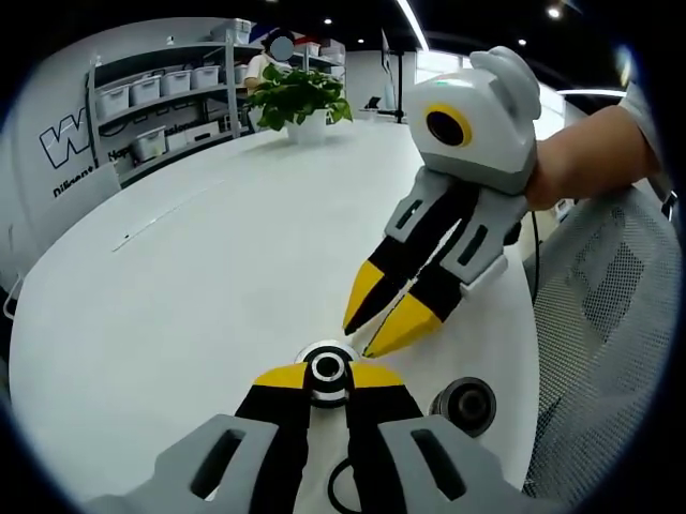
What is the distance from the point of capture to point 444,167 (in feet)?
0.393

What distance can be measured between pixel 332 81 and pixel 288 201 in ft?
1.871

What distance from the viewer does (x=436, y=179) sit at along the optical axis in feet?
0.436

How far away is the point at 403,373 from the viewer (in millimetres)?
136

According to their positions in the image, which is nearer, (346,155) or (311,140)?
(346,155)

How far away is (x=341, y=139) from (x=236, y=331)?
0.794 m

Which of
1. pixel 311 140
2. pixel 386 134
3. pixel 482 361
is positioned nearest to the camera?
pixel 482 361

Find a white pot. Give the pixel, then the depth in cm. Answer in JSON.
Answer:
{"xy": [309, 131], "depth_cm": 67.8}

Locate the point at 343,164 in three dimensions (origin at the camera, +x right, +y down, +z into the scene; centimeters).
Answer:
(1.2, -22.2, 48.8)

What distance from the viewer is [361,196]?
344 millimetres

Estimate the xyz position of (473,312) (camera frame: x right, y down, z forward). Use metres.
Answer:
(0.120, 0.045, 0.172)

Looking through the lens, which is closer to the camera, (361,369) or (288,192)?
(361,369)

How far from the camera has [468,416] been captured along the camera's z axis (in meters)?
0.091

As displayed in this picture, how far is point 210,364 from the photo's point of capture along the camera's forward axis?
0.442 ft

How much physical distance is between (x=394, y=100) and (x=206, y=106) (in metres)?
2.147

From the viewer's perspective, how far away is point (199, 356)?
13.9cm

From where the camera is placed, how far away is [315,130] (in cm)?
68.6

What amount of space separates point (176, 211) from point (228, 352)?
332 millimetres

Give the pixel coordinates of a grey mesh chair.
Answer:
(606,322)
